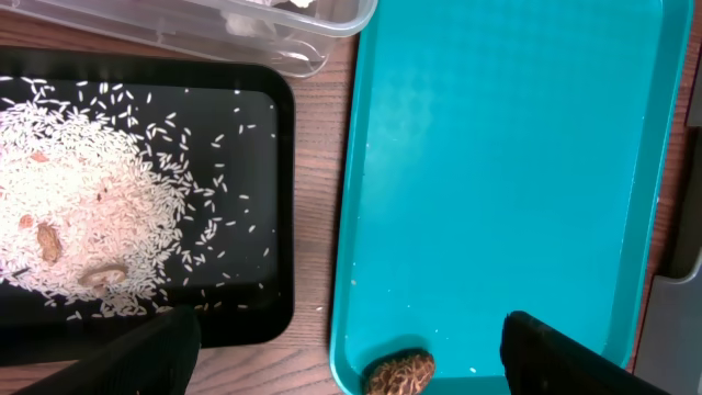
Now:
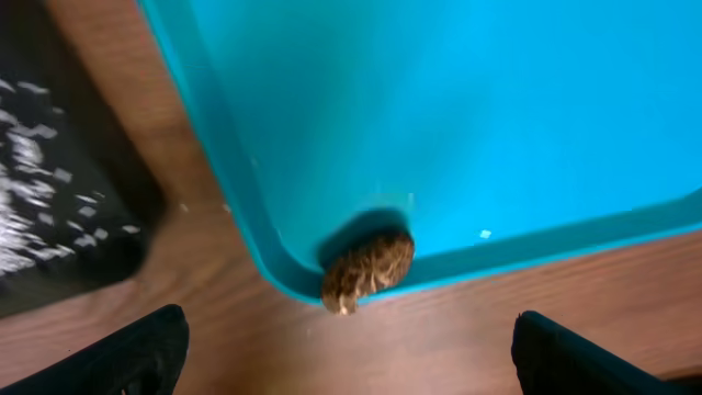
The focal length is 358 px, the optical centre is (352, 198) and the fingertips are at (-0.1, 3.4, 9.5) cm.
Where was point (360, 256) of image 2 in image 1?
[404, 365]
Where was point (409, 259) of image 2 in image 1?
[431, 376]
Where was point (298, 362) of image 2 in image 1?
out of view
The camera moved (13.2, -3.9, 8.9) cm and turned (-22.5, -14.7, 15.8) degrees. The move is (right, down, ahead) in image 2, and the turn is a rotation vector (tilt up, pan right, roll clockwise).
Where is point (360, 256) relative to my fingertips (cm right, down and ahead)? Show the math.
Match in image 1: (404, 365)
Lens distortion: small
Without the rotation = (404, 365) rotated by (22.5, 14.7, -15.8) degrees = (520, 189)
Disparity in x = 520 - 360 = 160 px
Pixels from centre = 520 - 352 = 168 px
Depth = (focal length * move right - pixels from centre * move ahead) / disparity = (358 * 13.2 - 168 * 8.9) / 160 = (4725.6 - 1495.2) / 160 = 3230.4 / 160 = 20.2 cm
Right of the camera = (x - centre x) * depth / focal length = (360 - 352) * 20.2 / 358 = 0.5 cm
Down from the camera = (y - centre y) * depth / focal length = (256 - 198) * 20.2 / 358 = 3.3 cm
From the fingertips = (right, down, depth) - fingertips = (0.5, 3.3, 20.2) - (-0.1, 3.4, 9.5) = (0.6, -0.1, 10.7) cm
Is that point where the fingertips would close? no
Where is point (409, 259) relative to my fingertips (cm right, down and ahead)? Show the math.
Match in image 1: (431, 376)
Lens distortion: small
Without the rotation = (431, 376) rotated by (22.5, 14.7, -15.8) degrees = (550, 193)
Disparity in x = 550 - 409 = 141 px
Pixels from centre = 550 - 352 = 198 px
Depth = (focal length * move right - pixels from centre * move ahead) / disparity = (358 * 13.2 - 198 * 8.9) / 141 = (4725.6 - 1762.2) / 141 = 2963.4 / 141 = 21.0 cm
Right of the camera = (x - centre x) * depth / focal length = (409 - 352) * 21.0 / 358 = 3.3 cm
Down from the camera = (y - centre y) * depth / focal length = (259 - 198) * 21.0 / 358 = 3.6 cm
From the fingertips = (right, down, depth) - fingertips = (3.3, 3.6, 21.0) - (-0.1, 3.4, 9.5) = (3.4, 0.2, 11.5) cm
Is that point where the fingertips would close? no
